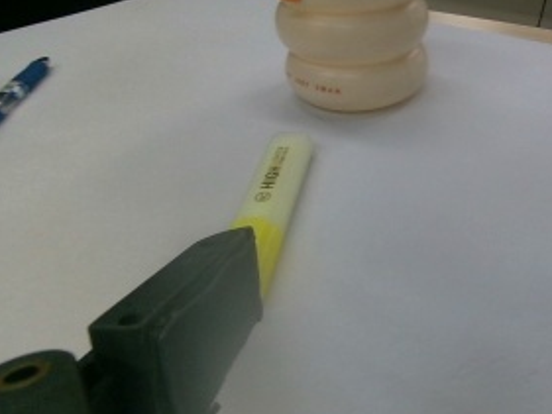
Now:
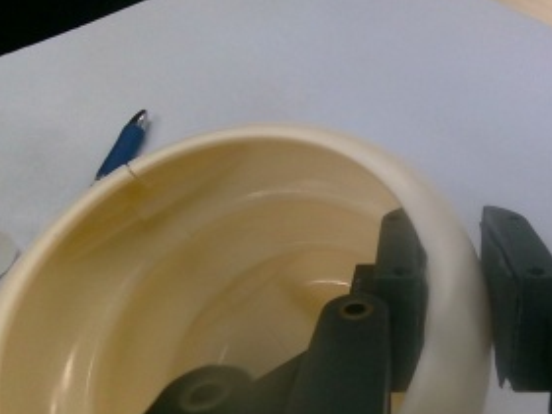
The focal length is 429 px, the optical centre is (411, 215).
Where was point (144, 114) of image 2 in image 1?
[46, 60]
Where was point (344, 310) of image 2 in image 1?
on the gripper
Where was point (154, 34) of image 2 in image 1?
[51, 34]
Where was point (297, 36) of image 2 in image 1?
[167, 26]
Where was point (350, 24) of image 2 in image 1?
[207, 18]
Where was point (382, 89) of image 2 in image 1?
[228, 39]
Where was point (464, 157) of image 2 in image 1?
[282, 57]
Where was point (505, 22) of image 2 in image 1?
hidden
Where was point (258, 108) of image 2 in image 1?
[138, 55]
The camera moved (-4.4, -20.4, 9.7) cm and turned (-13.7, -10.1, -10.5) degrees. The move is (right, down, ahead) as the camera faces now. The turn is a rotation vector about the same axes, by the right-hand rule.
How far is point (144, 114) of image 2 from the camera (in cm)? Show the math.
Match in image 1: (46, 60)
Lens distortion: small
Without the rotation = (46, 60) rotated by (13.7, 10.1, 10.5) degrees = (164, -102)
Parallax in y = -102 - 114 = -216 px
Pixels from centre = -102 - 215 = -317 px
Depth = (focal length * move down - pixels from centre * move ahead) / parallax = (429 * (-20.4) - (-317) * 9.7) / (-216) = (-8751.6 - (-3074.9)) / (-216) = -5676.7 / (-216) = 26.3 cm
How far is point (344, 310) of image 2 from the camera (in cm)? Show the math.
Match in image 1: it moves with the camera, so can't triangulate
Depth by eye ≈ 7.2 cm
